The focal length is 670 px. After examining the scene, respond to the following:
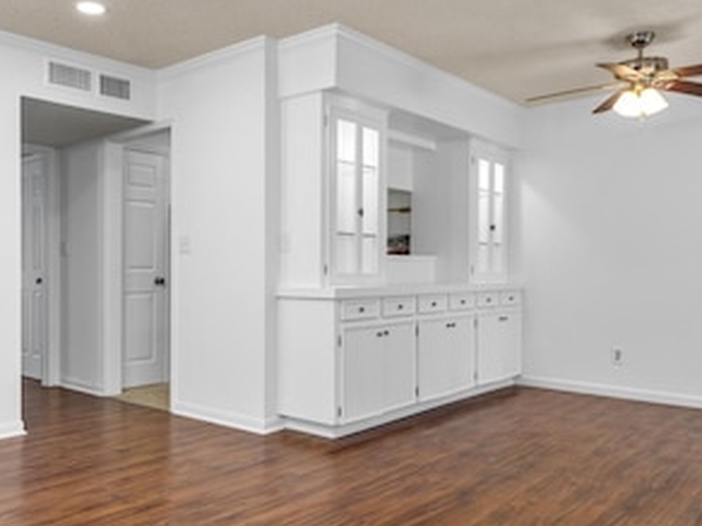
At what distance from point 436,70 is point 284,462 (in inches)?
131

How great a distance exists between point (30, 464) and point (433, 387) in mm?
3005

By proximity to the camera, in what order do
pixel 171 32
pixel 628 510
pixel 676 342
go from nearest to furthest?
1. pixel 628 510
2. pixel 171 32
3. pixel 676 342

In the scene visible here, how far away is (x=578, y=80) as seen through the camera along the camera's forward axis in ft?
19.1

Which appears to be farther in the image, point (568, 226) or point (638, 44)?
point (568, 226)

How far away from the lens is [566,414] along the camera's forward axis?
17.7ft

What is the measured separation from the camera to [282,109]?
15.7 feet

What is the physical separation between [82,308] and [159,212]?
1202mm

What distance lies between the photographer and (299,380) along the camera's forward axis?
460 centimetres

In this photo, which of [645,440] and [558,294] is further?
[558,294]

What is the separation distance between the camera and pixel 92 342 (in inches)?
238

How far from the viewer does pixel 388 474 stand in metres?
3.75

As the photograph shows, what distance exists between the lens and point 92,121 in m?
5.32

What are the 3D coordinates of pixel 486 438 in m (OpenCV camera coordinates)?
(0.90, 1.19, 4.60)

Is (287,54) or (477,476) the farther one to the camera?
(287,54)

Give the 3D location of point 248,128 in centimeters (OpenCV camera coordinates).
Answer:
(-74, -95, 473)

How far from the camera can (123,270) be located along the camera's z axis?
6137 millimetres

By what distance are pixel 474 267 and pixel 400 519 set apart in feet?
11.4

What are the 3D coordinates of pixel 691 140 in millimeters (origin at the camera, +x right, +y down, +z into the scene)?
(2809, -1015, 5870)

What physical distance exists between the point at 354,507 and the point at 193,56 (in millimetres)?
3447

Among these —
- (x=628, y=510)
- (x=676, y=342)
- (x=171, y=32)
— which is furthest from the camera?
(x=676, y=342)

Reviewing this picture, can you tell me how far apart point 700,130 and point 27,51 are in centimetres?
529

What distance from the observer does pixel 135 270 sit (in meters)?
6.29
